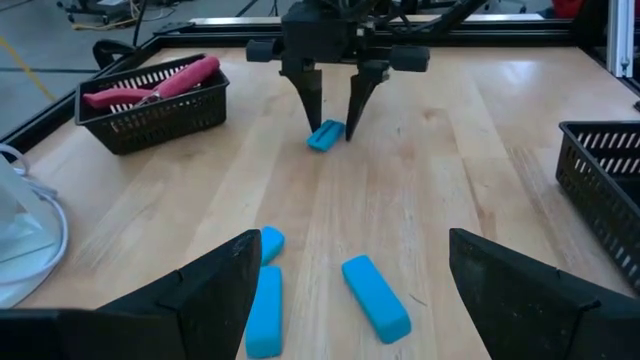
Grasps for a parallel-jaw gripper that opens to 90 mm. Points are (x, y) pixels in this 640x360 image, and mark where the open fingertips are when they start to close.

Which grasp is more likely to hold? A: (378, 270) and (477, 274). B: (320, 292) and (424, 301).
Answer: B

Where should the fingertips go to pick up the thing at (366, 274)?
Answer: [[344, 312], [400, 286]]

